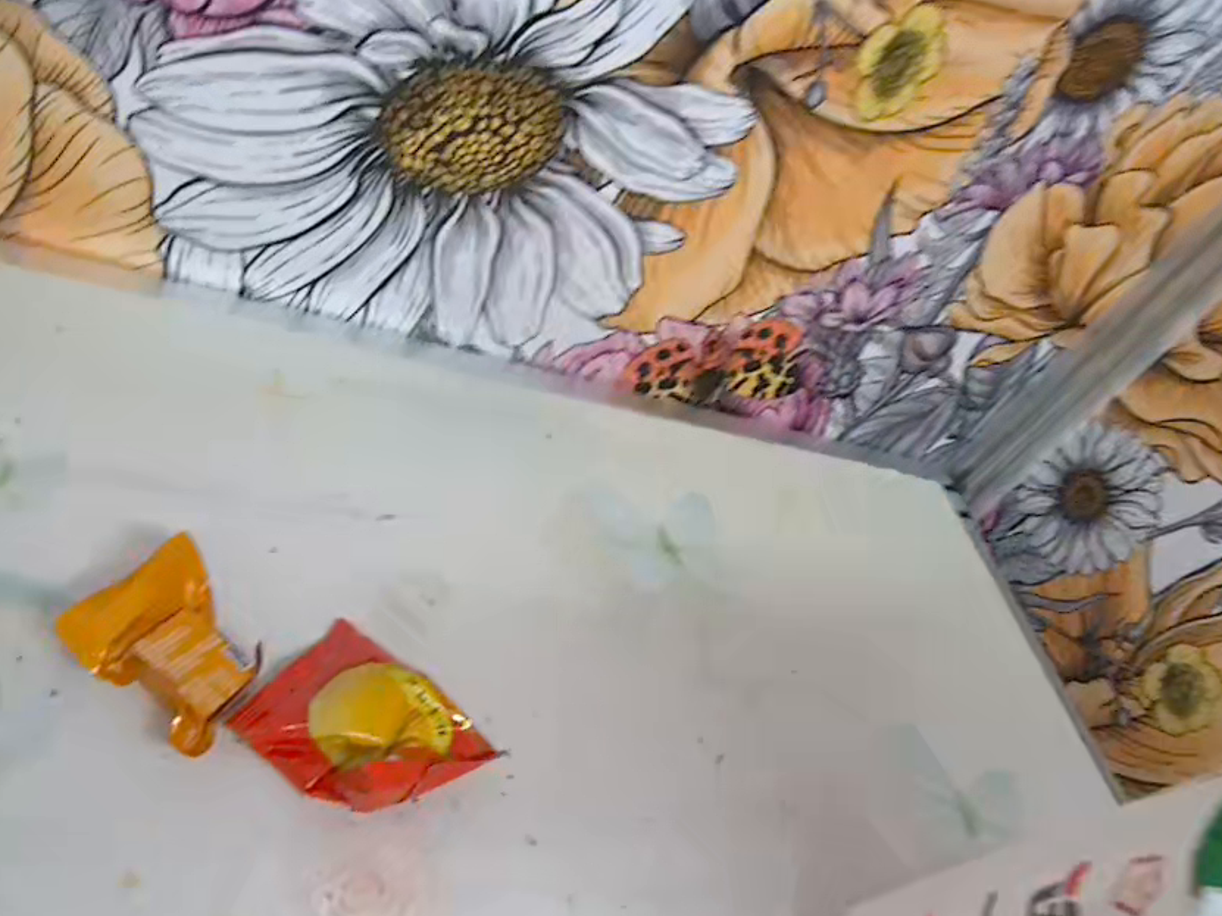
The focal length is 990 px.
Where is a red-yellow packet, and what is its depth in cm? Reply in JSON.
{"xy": [355, 724], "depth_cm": 41.2}
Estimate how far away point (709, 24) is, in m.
0.543
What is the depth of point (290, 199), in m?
0.562
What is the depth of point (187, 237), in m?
0.563
